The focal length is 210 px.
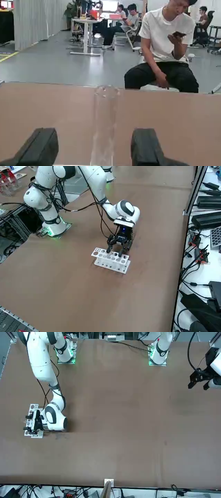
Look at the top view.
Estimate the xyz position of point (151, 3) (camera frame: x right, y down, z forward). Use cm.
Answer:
(123.9, -238.6, 626.7)

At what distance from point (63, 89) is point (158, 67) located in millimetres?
1145

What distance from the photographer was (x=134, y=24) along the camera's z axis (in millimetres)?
5120

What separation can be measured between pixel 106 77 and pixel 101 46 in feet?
7.615

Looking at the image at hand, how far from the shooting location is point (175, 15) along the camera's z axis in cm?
151.4

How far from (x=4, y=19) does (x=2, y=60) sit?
165.7 centimetres

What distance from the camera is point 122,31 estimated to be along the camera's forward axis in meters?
5.264

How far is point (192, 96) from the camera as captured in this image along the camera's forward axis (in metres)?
0.641

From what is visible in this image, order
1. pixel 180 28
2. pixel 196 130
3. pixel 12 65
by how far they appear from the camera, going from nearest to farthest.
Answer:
pixel 196 130 < pixel 180 28 < pixel 12 65

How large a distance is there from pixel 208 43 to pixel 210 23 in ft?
2.703

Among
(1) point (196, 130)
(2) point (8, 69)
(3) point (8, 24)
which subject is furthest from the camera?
(3) point (8, 24)

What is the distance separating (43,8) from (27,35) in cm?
119.9

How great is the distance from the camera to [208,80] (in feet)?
10.975

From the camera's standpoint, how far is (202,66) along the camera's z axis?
4.198 meters

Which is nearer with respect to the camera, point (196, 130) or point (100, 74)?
point (196, 130)

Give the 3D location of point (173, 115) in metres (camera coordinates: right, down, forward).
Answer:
(0.149, 0.077, 0.514)

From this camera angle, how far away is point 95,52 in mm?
4741

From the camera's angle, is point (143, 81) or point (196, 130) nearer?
point (196, 130)

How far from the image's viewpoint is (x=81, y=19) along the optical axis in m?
4.252

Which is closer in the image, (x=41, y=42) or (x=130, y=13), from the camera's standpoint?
(x=130, y=13)

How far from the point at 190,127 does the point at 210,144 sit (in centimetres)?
6.0

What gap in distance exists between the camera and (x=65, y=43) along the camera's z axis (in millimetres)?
5785

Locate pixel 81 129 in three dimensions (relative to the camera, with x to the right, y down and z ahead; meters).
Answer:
(-0.058, 0.092, 0.436)
